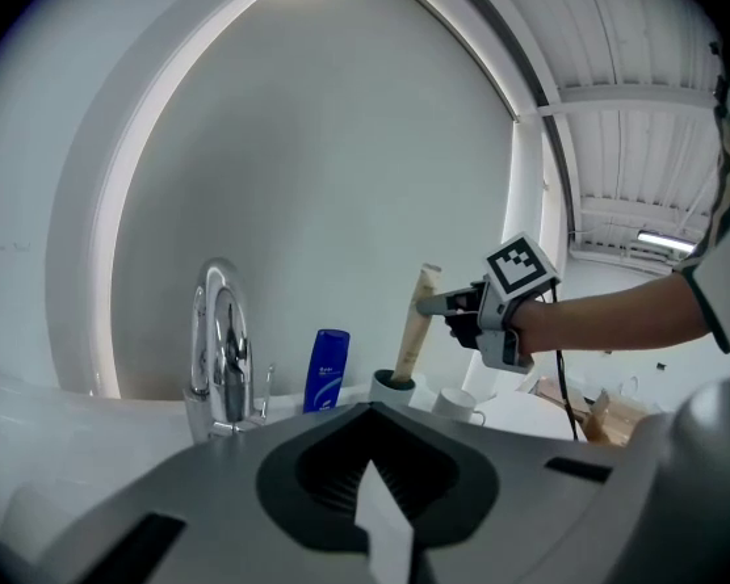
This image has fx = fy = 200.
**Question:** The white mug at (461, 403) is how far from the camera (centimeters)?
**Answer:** The depth is 34.3 cm.

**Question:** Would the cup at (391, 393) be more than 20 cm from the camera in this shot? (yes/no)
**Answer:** Yes

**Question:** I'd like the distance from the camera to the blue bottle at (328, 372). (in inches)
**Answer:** 10.1 in, roughly.

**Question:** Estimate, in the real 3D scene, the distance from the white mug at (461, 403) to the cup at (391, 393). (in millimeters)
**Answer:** That's roughly 172 mm.

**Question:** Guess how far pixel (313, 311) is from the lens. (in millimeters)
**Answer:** Roughly 456 mm.

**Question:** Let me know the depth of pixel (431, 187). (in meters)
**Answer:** Roughly 0.607 m from the viewpoint.

